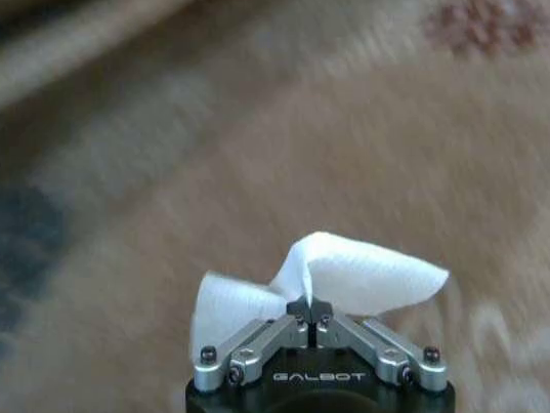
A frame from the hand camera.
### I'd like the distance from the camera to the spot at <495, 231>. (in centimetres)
33.6 centimetres

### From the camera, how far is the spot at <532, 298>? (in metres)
0.289 metres

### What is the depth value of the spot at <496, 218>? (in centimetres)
34.3 centimetres

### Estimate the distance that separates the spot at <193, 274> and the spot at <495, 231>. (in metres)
0.338 metres

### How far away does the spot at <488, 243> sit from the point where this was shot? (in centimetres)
33.1 centimetres

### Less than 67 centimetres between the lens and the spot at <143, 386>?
Yes

